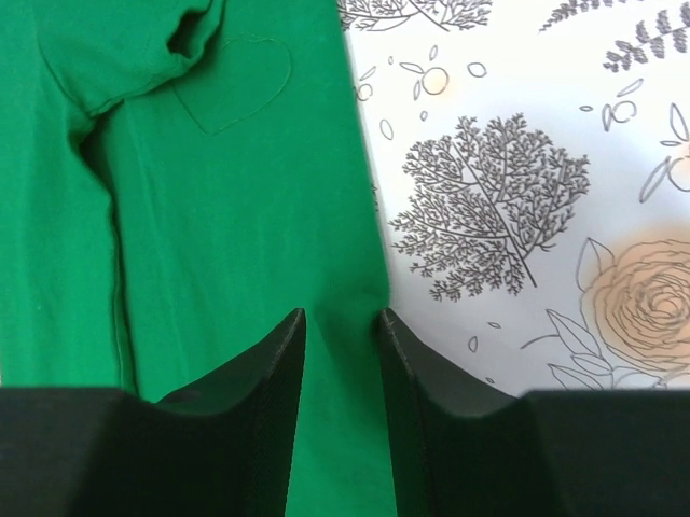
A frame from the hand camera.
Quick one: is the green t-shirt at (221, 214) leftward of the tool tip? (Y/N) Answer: Y
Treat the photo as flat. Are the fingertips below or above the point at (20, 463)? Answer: above
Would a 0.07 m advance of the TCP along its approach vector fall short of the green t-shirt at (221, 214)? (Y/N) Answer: N
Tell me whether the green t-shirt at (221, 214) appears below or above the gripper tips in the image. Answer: above
